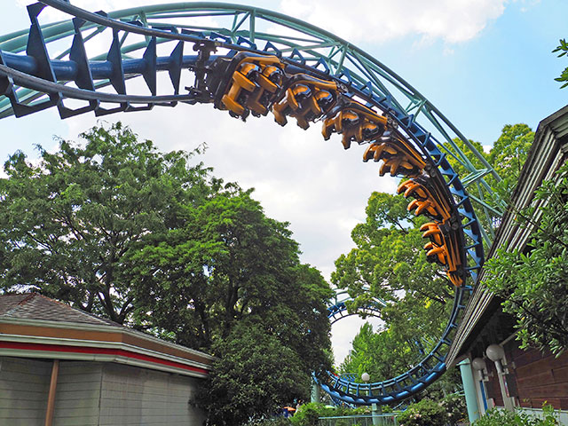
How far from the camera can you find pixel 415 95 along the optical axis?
14594 mm

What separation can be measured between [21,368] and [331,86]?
357 inches

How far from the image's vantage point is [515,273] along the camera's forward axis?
349cm

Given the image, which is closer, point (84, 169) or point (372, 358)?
point (84, 169)

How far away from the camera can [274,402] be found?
47.5 feet

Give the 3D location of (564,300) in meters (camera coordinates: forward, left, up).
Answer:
(3.16, -1.90, -0.59)

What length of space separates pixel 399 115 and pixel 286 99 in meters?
4.67

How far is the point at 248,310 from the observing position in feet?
70.1

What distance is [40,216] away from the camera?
1862cm

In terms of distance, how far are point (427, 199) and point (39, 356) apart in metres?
11.6

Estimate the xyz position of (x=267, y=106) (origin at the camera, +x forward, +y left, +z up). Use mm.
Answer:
(10352, 364, 2350)

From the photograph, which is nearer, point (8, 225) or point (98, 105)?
point (98, 105)

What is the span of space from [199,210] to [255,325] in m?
6.02

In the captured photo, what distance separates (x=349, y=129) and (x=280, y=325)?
949cm

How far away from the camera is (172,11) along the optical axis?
385 inches

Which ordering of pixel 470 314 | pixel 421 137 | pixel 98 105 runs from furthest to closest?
pixel 421 137, pixel 470 314, pixel 98 105

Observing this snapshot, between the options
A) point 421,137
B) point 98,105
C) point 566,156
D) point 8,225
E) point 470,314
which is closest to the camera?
point 566,156

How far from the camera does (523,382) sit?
929 cm

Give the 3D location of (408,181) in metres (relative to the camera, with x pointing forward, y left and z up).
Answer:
(14.88, -3.97, 1.00)

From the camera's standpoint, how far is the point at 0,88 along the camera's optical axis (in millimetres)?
5500

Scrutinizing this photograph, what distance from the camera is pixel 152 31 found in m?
7.16

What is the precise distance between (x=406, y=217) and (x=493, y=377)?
459 inches

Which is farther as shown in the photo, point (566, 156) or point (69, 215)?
point (69, 215)
